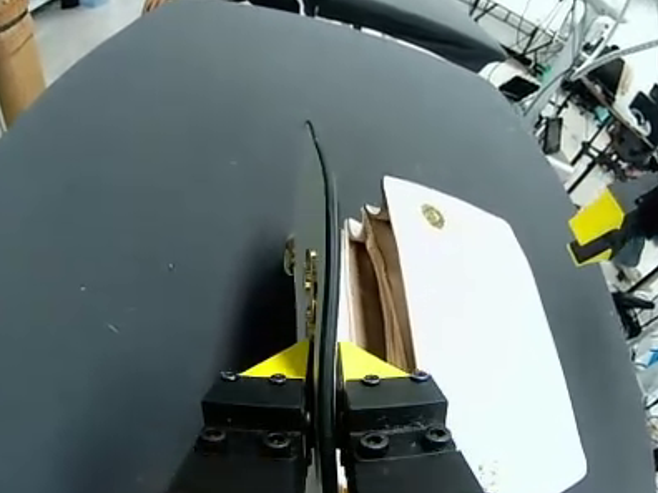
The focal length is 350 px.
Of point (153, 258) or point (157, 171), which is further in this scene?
point (157, 171)

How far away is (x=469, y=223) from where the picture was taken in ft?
0.694

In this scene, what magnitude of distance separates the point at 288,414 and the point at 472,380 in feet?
0.326

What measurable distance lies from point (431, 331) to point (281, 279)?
113 millimetres

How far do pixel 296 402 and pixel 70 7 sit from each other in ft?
12.719

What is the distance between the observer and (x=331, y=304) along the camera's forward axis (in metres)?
0.104

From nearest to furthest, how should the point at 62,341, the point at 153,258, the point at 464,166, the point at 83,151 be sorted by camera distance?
the point at 62,341, the point at 153,258, the point at 83,151, the point at 464,166

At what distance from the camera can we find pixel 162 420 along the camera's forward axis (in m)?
0.157

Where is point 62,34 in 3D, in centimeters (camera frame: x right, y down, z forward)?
(-208.7, -159.9, 175.6)

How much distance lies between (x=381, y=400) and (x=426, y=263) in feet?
0.340

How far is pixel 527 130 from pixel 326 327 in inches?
23.63

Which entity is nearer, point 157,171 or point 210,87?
point 157,171

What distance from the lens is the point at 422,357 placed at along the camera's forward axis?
13.9 cm

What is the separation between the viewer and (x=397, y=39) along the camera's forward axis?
91.4cm

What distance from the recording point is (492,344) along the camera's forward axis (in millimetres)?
158

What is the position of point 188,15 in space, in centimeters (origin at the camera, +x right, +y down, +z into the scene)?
(-23.1, -37.3, 45.1)

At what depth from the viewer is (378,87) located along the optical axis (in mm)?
441

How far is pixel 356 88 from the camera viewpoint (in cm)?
42.0

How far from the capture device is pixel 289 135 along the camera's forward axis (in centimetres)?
32.4

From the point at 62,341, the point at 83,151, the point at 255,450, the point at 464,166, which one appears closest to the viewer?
the point at 255,450

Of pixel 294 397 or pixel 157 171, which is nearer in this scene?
pixel 294 397

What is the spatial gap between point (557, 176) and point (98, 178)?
0.589 meters

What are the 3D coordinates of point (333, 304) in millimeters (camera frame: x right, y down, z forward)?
(1, 17, 104)
